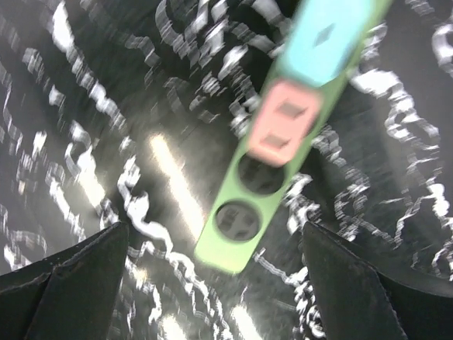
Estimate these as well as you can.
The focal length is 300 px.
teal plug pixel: column 327, row 35
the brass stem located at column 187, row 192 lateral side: not in the image
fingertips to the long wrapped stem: no long wrapped stem in view
